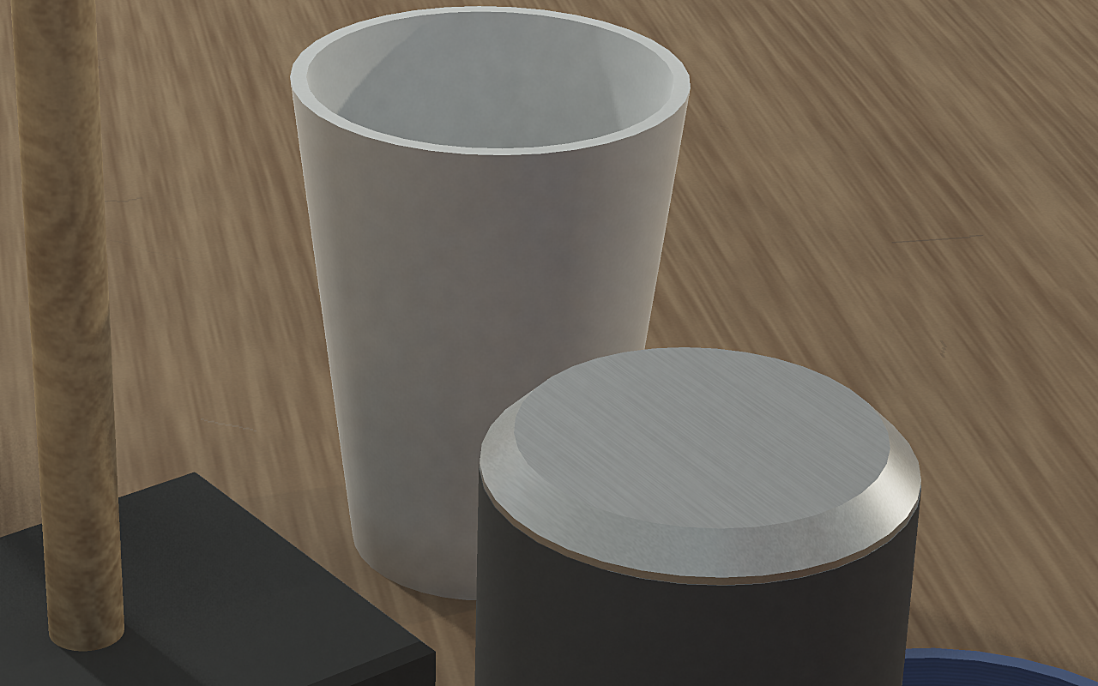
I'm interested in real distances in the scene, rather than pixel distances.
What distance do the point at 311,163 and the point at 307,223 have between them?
0.185m

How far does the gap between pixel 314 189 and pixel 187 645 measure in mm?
87

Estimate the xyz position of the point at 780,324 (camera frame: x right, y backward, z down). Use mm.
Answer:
(54, -675, -4)

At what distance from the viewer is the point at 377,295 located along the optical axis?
0.533 m

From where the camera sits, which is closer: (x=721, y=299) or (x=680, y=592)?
(x=680, y=592)

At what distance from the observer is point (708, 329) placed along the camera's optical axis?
2.204ft

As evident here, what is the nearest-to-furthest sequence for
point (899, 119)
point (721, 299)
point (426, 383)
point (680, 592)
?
point (680, 592), point (426, 383), point (721, 299), point (899, 119)

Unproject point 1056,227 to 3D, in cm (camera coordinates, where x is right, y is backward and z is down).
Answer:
(12.7, -72.8, -2.9)

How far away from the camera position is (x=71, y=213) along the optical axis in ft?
1.571

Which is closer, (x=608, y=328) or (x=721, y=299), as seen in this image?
(x=608, y=328)

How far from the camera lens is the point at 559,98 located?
576 mm

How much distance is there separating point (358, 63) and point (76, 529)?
0.114 meters

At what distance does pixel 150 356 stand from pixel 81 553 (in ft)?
0.486

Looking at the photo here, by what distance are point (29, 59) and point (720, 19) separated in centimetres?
41.2

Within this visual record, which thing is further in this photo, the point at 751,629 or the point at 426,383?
the point at 426,383

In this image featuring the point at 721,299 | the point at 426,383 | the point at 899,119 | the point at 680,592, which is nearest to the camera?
the point at 680,592

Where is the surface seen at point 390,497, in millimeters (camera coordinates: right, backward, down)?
(-30, -558, 30)

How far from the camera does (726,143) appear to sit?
2.528ft

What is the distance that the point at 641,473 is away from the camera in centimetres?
33.8

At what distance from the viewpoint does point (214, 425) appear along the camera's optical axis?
24.57 inches

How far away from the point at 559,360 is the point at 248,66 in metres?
0.298

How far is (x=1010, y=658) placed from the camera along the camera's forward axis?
49.2cm

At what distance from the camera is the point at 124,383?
25.21 inches
